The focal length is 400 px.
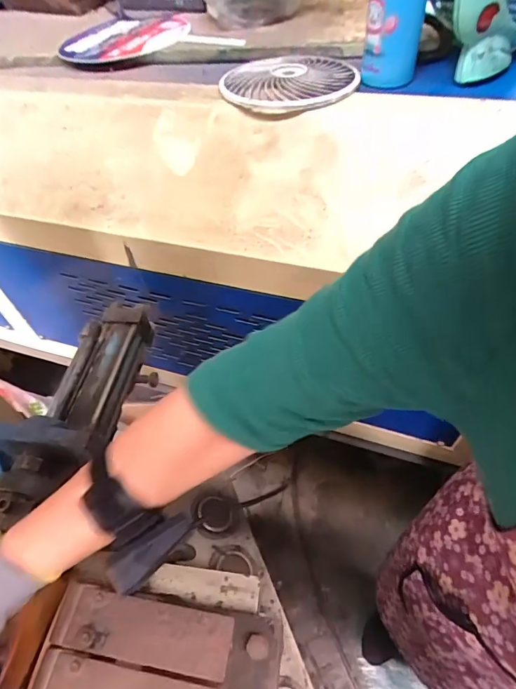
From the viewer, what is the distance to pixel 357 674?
1.155 meters

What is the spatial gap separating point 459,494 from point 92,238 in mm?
615

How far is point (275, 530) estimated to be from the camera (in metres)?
1.369

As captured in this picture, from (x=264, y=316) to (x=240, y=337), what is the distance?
0.266 feet

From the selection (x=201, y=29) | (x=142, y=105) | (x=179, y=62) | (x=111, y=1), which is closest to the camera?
(x=142, y=105)

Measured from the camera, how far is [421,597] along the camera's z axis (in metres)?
0.518

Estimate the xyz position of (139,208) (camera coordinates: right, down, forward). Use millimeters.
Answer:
(-173, -198, 588)

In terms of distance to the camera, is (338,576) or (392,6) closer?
(392,6)

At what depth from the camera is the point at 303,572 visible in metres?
1.330

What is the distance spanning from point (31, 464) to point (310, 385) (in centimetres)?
35.4

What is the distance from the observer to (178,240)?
0.563 metres

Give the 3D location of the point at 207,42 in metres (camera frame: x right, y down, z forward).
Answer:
(-0.083, -0.498, 0.667)

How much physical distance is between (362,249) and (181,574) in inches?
18.17

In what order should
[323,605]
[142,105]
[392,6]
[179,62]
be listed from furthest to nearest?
[323,605] > [179,62] > [142,105] > [392,6]

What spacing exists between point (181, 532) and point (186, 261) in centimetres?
38.0

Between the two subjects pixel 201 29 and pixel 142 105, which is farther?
pixel 201 29

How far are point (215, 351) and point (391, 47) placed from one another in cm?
51.6

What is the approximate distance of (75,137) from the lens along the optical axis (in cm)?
61.6

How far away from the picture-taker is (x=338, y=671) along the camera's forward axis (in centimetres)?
115.9

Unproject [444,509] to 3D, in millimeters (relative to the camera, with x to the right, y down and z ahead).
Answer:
(216, 192, 469)

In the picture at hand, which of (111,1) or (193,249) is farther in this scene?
(111,1)

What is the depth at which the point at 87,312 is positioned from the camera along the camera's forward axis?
0.817 m

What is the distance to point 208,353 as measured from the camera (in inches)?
30.22
